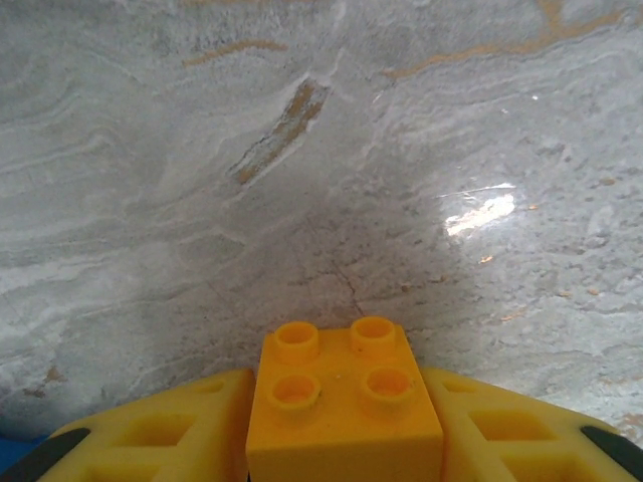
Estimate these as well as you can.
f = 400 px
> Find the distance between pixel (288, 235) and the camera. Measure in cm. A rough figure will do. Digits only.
8
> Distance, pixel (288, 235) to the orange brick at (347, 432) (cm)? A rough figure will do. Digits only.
4
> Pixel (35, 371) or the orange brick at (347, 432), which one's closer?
orange brick at (347, 432)
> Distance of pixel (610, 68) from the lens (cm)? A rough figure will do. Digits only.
7
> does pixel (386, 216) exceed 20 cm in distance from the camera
No.
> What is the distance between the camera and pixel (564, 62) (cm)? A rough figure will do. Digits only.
7
